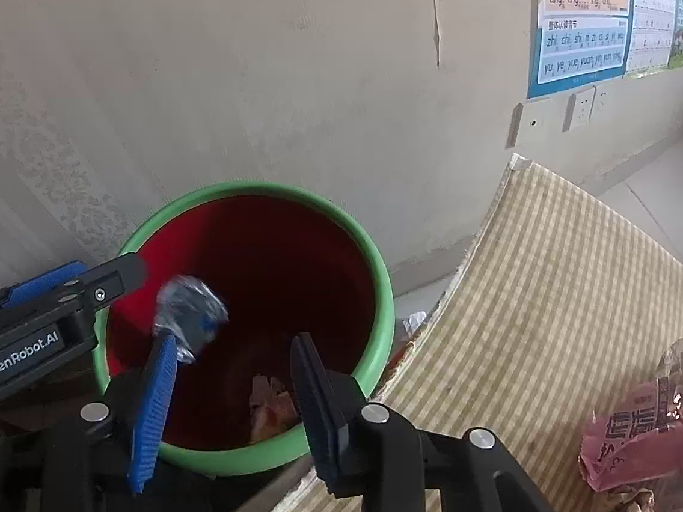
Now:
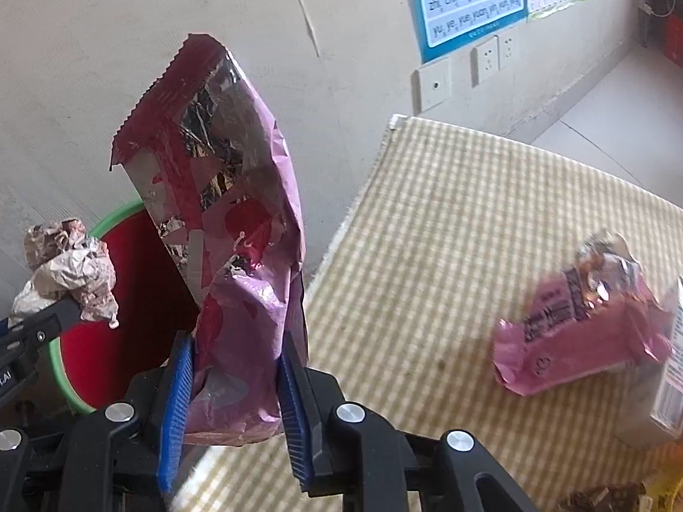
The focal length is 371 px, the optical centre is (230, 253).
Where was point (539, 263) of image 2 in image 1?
[628, 356]
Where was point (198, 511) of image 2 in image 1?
out of view
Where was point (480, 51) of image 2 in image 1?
[578, 98]
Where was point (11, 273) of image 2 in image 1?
[52, 235]
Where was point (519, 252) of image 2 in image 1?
[614, 340]
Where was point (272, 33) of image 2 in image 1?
[401, 29]
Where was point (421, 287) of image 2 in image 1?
[529, 360]
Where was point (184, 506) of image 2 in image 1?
out of view
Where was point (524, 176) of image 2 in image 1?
[627, 259]
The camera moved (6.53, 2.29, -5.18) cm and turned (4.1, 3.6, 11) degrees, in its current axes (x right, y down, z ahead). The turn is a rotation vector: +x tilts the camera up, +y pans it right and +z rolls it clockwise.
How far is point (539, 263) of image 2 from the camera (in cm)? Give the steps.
In image 1: (628, 356)
Lens distortion: too large to triangulate
Estimated depth ≈ 21.1 cm
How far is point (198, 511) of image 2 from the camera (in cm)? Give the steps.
In image 1: out of view, so can't triangulate
Estimated depth ≈ 20.3 cm
